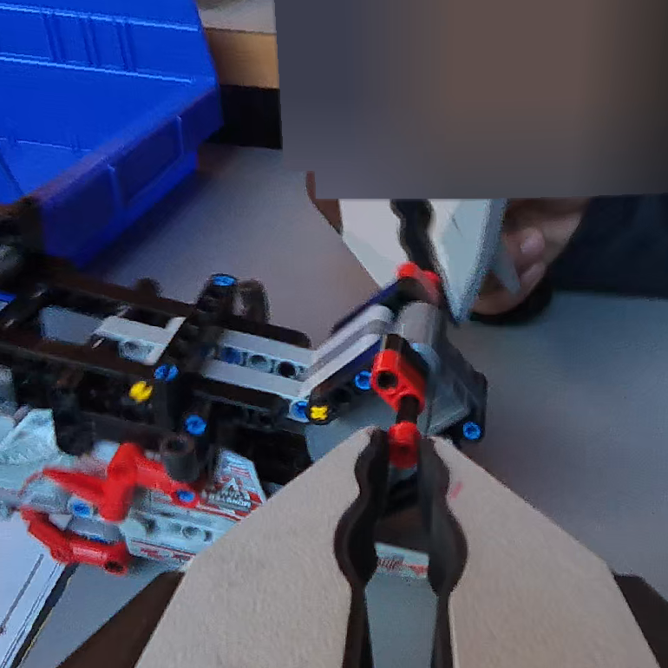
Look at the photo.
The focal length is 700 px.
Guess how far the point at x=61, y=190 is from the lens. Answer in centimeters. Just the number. 34.4
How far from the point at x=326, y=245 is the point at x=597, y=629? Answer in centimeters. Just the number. 35.2
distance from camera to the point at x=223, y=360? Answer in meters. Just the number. 0.190
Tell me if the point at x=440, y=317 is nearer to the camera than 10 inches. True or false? True.
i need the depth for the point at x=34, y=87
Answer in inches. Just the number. 20.5
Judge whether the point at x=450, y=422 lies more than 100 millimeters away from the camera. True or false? True.
